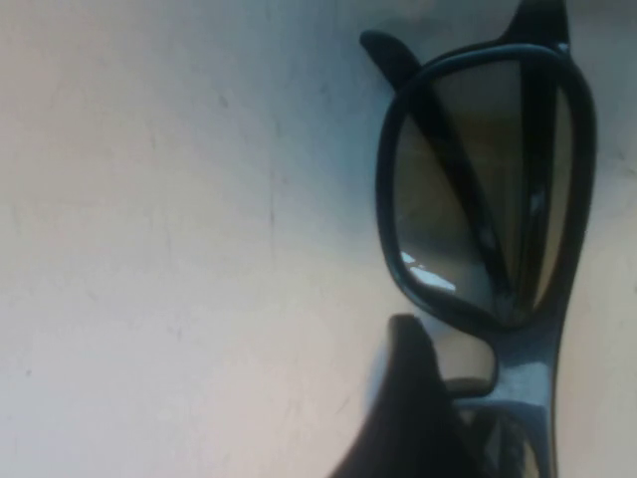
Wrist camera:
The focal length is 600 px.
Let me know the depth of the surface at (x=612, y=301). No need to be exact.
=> ~17 centimeters.
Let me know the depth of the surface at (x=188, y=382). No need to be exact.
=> ~17 centimeters.
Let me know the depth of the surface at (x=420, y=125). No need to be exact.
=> ~15 centimeters.
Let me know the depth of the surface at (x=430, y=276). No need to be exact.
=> ~16 centimeters.
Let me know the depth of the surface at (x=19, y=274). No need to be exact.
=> ~16 centimeters.
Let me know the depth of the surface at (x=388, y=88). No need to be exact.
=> ~15 centimeters.
